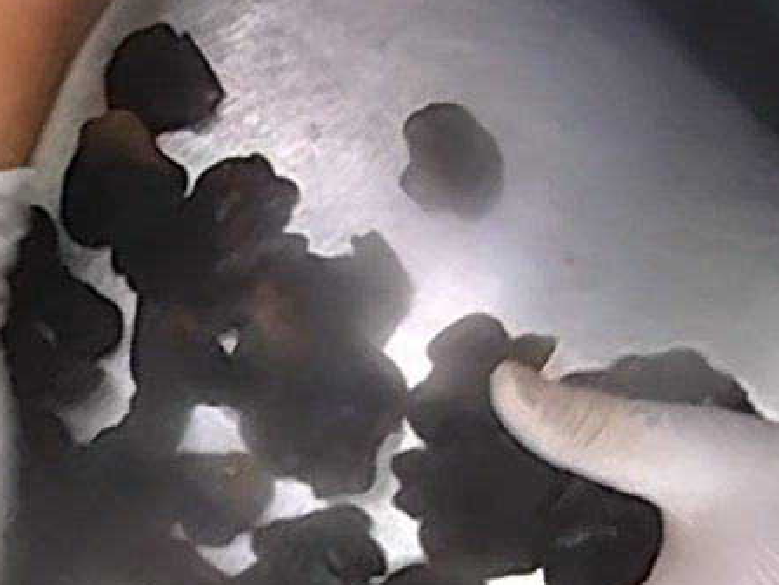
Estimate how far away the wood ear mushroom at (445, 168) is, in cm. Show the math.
Edges: (452, 102), (453, 214)
Physical span ≈ 3.2 cm
Span in pixels = √((453 - 452)² + (214 - 102)²) = 112 px
Focal length ≈ 1270 px
Depth = focal length · physical span / span in pixels = 1270 · 3.2 / 112 = 36.3 cm
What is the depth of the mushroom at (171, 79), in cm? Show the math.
Edges: (104, 91), (225, 91)
Physical span ≈ 3.7 cm
Span in pixels = 225 - 104 = 121 px
Depth = focal length · physical span / span in pixels = 1270 · 3.7 / 121 = 38.8 cm
